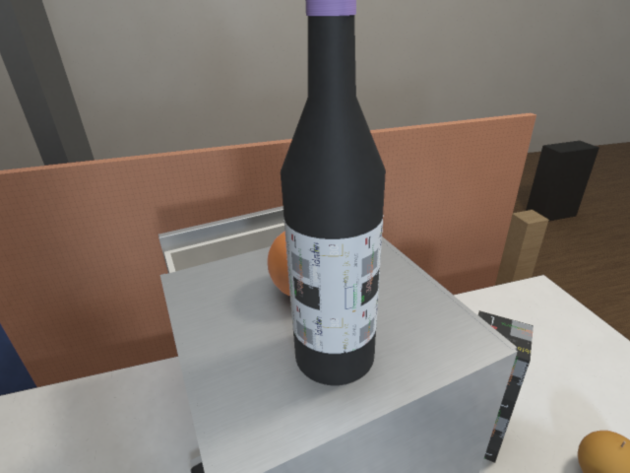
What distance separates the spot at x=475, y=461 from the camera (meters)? 0.461
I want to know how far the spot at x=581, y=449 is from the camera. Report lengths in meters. 0.549
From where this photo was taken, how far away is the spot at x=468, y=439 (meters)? 0.422
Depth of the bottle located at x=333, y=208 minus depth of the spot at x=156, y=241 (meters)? -0.562
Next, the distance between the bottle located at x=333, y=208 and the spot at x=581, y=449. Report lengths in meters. 0.555
